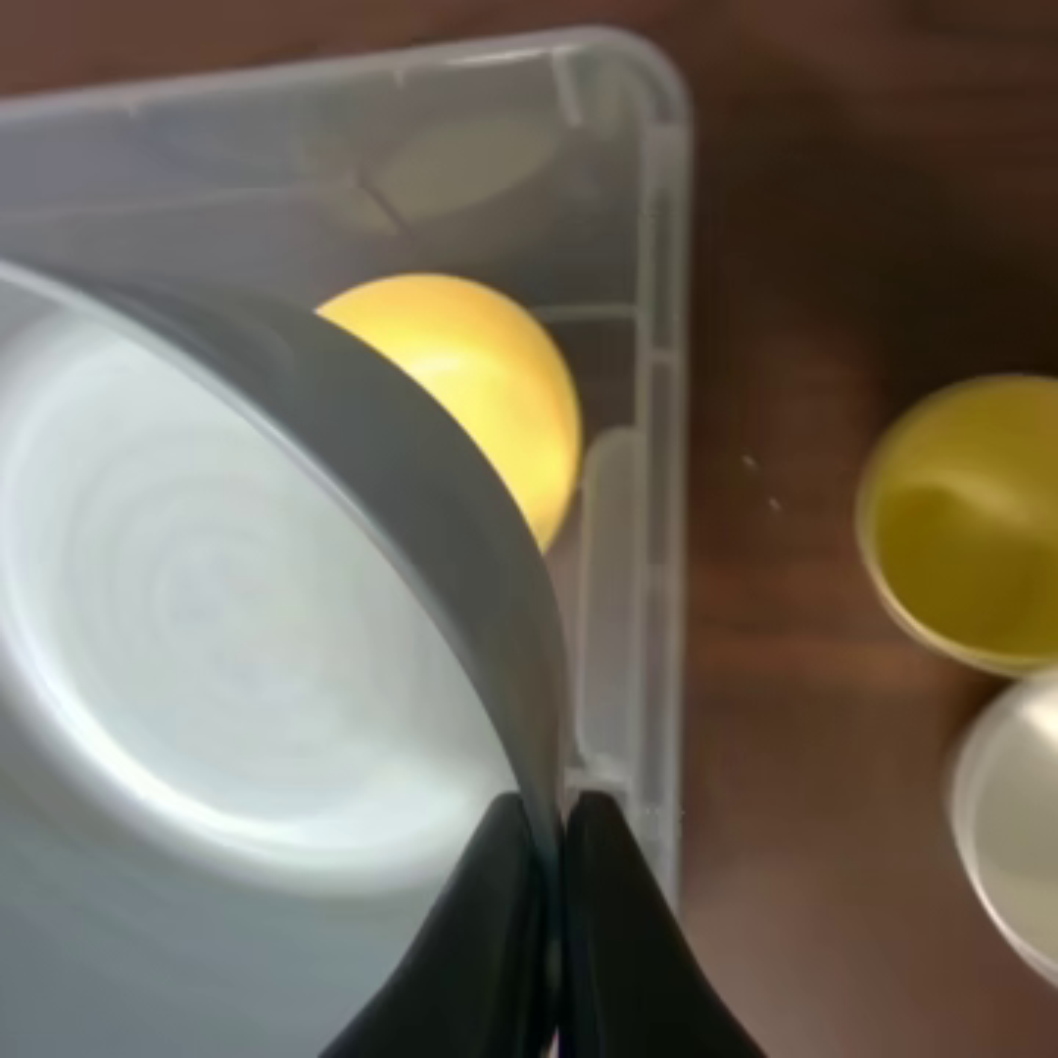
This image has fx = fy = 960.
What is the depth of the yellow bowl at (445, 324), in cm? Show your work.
True span ≈ 8.7 cm
Edges: (390, 278), (576, 474)
Apparent span = √((576 − 390)² + (474 − 278)²) = 270 px
Distance from the camera = focal length × true span / apparent span = 960 × 8.7 / 270 = 30.9 cm
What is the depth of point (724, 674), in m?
0.33
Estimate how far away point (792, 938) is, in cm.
30.6
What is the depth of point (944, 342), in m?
0.33
